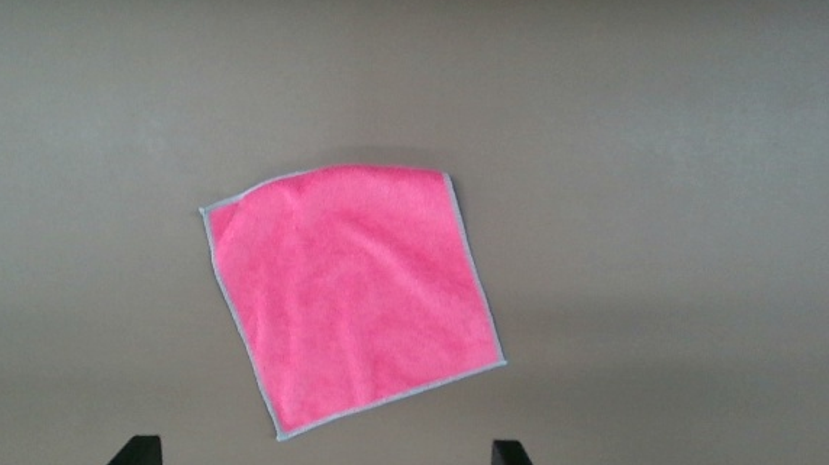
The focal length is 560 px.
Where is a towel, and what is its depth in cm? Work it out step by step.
Location: (344, 267)
Edge pixels: (237, 323), (467, 244)
Apparent size = √((467 − 237)² + (323 − 244)²) = 243 px
True size ≈ 23.0 cm
Distance = focal length × true size ÷ apparent size = 560 × 23.0 ÷ 243 = 53.0 cm
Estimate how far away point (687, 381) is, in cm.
52.8
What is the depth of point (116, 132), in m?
0.531
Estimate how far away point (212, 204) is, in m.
0.532
